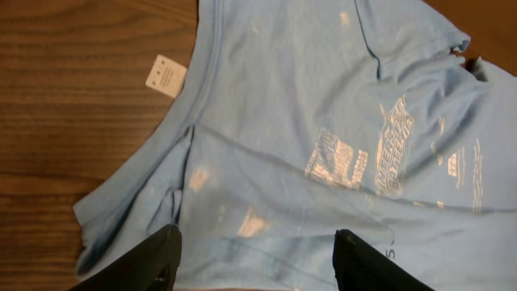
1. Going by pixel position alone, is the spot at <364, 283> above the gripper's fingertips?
no
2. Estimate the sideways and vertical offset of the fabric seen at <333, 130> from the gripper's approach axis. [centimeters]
7.5 centimeters to the right; 3.0 centimeters down
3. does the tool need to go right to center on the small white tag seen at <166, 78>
no
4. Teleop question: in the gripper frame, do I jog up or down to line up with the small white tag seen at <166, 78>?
up
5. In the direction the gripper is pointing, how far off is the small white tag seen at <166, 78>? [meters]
0.129 meters
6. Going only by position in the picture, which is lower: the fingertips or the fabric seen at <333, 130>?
the fingertips
